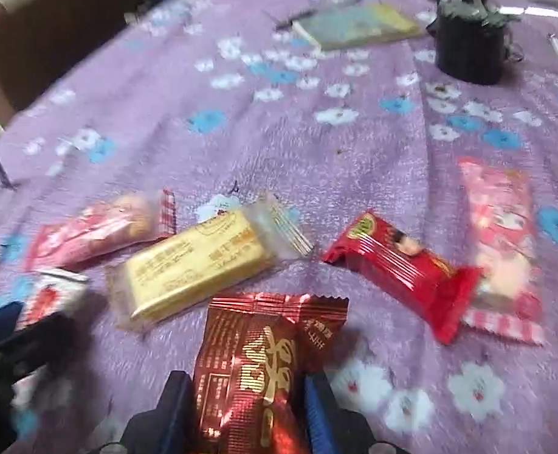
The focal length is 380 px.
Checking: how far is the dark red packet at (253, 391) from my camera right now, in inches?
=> Approximately 3.9in.
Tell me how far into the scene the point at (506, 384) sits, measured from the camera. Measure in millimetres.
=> Approximately 119mm.
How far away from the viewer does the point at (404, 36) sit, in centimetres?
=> Approximately 30.7cm.
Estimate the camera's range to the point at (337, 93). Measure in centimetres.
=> Approximately 25.4cm.
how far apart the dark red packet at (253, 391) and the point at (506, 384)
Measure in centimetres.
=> Approximately 10.2cm.
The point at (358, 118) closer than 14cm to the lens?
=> No.
